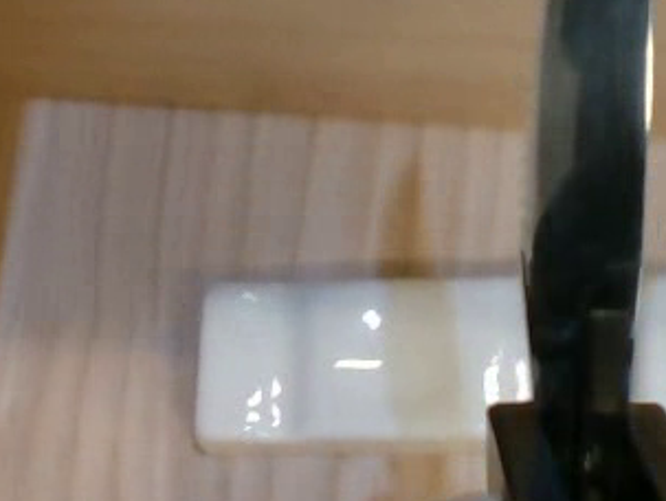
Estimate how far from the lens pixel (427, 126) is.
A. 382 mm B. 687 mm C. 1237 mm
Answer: A. 382 mm
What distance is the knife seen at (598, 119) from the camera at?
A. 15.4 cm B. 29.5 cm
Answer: A. 15.4 cm
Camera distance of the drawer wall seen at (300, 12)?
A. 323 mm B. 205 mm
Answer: A. 323 mm
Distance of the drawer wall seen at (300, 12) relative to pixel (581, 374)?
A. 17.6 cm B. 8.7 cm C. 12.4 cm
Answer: A. 17.6 cm
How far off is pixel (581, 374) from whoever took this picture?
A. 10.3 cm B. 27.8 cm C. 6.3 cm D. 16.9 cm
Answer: D. 16.9 cm
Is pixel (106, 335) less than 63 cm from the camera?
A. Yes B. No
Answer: A. Yes
